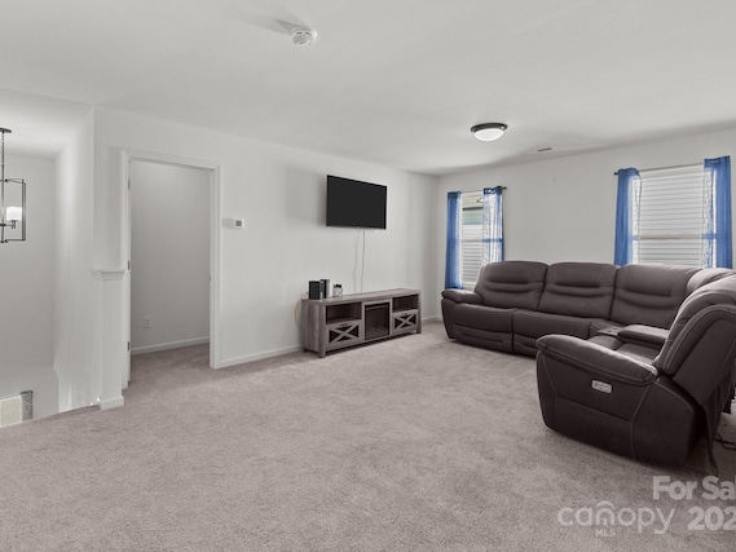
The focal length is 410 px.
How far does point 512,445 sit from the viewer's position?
249 centimetres

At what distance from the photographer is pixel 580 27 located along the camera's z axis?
2.18m

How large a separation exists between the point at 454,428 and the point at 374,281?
3.37 m

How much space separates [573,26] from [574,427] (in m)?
2.27

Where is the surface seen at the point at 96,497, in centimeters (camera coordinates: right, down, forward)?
(-130, 106, 199)

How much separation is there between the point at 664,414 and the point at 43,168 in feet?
23.2

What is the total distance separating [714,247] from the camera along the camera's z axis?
162 inches

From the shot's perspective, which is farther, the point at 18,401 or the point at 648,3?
the point at 18,401

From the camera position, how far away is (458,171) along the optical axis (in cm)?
633

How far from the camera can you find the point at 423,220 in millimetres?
6705

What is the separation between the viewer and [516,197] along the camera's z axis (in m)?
5.77

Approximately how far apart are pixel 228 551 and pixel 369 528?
0.57m

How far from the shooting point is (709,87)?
2.99m

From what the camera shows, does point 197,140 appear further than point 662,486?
Yes

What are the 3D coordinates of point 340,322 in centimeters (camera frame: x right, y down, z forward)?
(-32, 55, 484)

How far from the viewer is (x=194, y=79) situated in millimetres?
2891

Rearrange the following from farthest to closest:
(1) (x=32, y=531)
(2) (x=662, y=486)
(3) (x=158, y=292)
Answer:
(3) (x=158, y=292) → (2) (x=662, y=486) → (1) (x=32, y=531)

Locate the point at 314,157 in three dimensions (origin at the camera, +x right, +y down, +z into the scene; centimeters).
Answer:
(-65, -146, 503)

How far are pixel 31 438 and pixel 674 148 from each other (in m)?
6.23

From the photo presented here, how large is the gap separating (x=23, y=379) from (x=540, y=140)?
7.59 meters

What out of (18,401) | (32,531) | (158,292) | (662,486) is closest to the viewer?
(32,531)

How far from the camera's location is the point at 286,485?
2079mm

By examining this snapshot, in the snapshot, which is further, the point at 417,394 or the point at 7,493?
the point at 417,394
